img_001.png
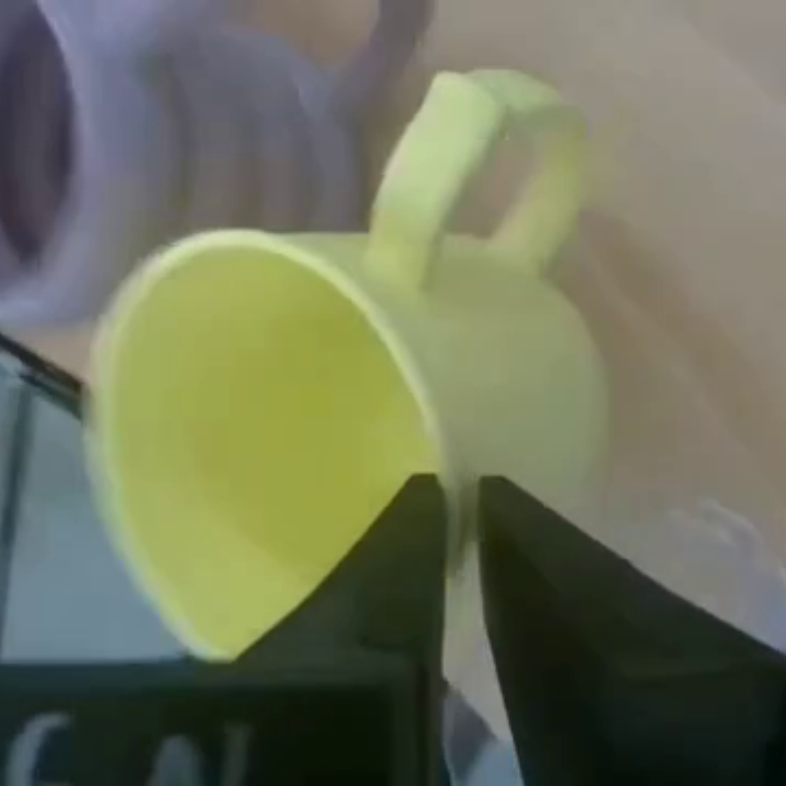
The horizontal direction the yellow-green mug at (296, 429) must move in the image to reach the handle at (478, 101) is right.
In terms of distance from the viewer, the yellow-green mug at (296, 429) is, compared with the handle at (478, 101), farther.
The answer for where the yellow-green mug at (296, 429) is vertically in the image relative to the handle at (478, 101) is down.
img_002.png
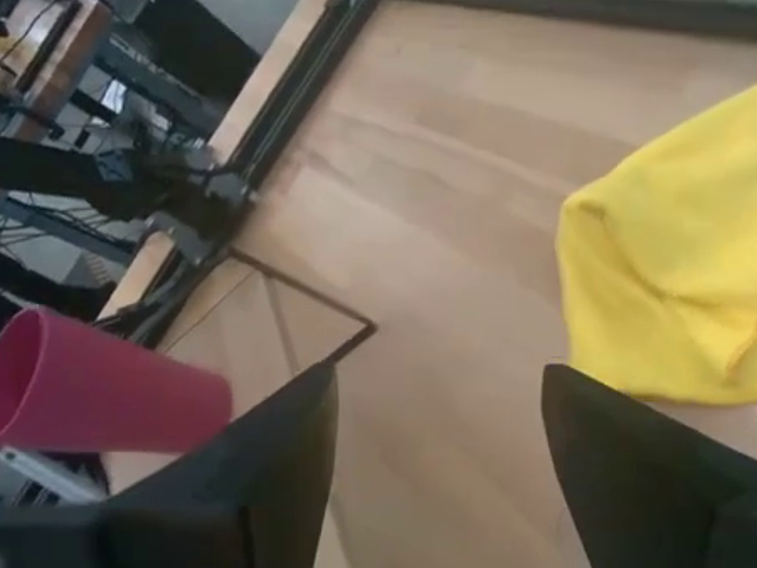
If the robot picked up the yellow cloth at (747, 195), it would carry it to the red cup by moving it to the left in the frame.
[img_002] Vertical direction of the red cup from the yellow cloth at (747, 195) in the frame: down
